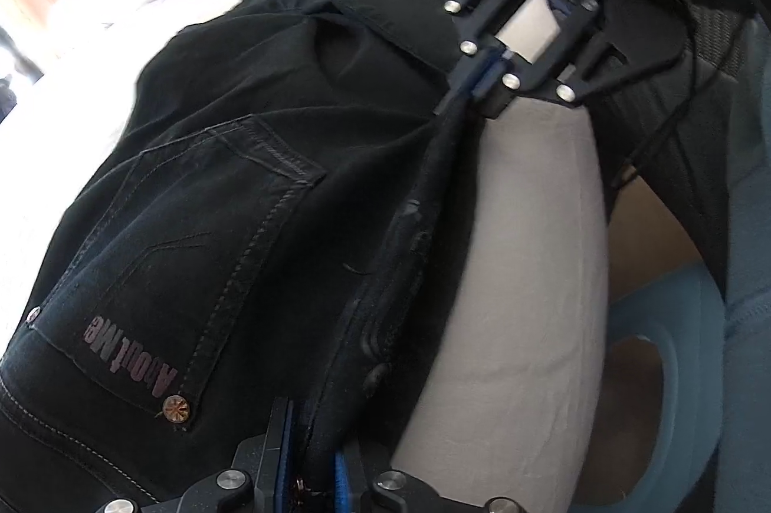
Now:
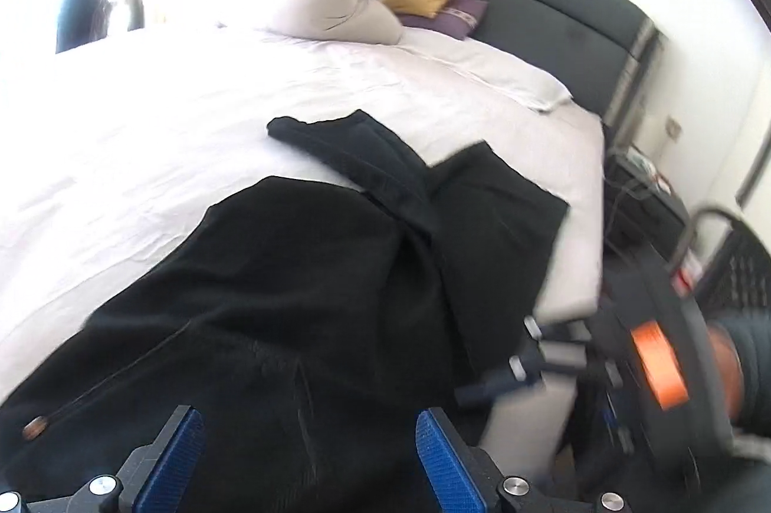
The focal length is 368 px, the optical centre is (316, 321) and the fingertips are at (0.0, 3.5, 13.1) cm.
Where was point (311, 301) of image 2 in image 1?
[249, 81]
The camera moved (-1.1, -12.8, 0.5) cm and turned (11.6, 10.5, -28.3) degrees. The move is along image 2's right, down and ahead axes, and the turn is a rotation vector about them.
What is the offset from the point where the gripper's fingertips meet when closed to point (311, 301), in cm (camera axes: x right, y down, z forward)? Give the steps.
Match in image 1: (249, 81)
Lens distortion: too large to triangulate
Depth ≈ 27.8 cm
Right of the camera = (x - centre x) * depth / focal length = (311 - 316) * 27.8 / 368 = -0.4 cm
Down from the camera = (y - centre y) * depth / focal length = (301 - 321) * 27.8 / 368 = -1.5 cm
Offset = (right, down, depth) - fingertips = (-0.4, -1.5, 27.8) - (0.0, 3.5, 13.1) = (-0.4, -5.0, 14.7) cm
Would closing now pinch that exact spot? no
